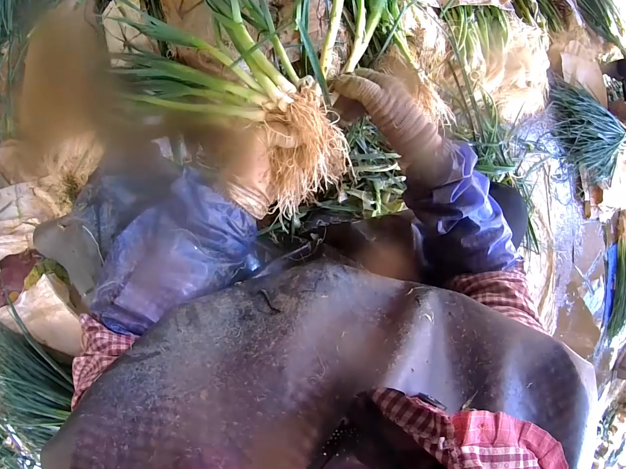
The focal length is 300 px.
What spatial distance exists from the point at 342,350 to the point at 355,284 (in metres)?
0.077

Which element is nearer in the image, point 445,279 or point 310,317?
point 310,317

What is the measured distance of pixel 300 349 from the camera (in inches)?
8.54

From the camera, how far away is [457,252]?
1.110 ft

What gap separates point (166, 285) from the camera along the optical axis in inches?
10.69

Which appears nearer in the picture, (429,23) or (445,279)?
(445,279)

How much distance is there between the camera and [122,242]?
0.267m

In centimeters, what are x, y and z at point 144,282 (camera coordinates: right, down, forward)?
(-16.6, 4.9, 26.6)

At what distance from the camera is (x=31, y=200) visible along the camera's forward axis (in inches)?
22.92

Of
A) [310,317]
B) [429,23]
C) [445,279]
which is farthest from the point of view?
[429,23]

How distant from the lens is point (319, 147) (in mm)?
287

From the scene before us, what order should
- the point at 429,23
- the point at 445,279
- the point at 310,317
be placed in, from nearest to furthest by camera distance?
1. the point at 310,317
2. the point at 445,279
3. the point at 429,23

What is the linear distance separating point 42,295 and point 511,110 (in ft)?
5.107

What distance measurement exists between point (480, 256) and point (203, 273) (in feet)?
1.029

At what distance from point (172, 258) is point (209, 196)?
7.3cm

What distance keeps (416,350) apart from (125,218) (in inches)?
12.66

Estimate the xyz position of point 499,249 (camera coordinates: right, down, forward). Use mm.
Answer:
(229, 20, 321)

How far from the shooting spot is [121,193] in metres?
0.303

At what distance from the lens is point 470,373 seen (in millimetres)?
174

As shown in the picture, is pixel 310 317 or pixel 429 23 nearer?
pixel 310 317

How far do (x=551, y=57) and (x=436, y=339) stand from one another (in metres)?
1.598

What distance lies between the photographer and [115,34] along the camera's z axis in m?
0.477

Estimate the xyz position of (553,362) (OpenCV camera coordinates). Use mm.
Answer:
(174, 93, 153)
